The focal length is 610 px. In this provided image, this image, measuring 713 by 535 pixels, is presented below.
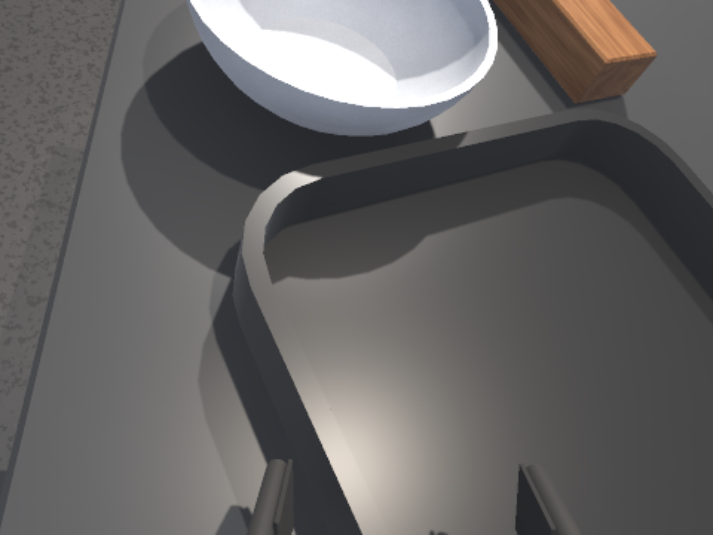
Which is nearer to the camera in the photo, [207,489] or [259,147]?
[207,489]

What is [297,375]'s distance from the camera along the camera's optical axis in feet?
0.467

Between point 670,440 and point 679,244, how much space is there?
81 millimetres

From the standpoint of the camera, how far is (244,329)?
166 mm

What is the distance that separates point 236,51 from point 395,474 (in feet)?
0.409

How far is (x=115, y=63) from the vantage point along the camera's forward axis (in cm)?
20.8

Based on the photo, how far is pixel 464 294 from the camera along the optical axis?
193mm

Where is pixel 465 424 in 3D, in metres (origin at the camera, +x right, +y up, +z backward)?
(0.030, -0.044, -0.170)

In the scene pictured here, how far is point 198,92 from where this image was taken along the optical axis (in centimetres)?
21.1

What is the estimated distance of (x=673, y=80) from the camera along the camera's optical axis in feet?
0.984

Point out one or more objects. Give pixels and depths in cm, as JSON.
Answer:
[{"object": "bowl", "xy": [351, 57], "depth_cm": 23.7}, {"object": "block", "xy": [581, 45], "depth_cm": 25.6}, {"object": "tray", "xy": [529, 336], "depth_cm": 19.2}]

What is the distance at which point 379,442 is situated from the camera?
16.0 cm

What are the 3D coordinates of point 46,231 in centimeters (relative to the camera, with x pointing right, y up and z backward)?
(-51.5, 6.0, -99.0)

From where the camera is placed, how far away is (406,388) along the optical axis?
17.1cm

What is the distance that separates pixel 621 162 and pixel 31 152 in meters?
1.078

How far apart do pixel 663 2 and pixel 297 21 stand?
222 millimetres
